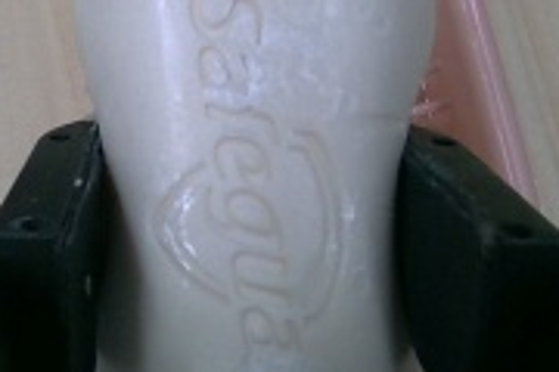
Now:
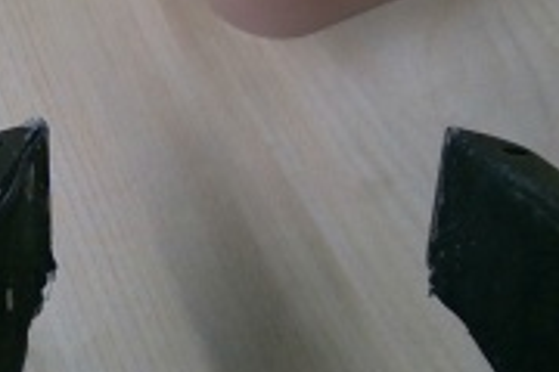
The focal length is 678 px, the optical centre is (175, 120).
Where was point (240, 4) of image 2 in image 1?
hidden
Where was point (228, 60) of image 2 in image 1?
hidden
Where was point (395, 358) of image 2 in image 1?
out of view
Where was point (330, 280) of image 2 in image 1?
out of view
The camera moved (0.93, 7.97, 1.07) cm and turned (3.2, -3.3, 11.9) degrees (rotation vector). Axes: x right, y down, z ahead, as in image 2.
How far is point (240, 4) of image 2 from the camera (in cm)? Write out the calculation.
In image 1: hidden, so can't triangulate
Depth by eye ~ 15.1 cm
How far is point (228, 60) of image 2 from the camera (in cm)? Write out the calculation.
In image 1: hidden, so can't triangulate
Depth by eye ~ 16.0 cm
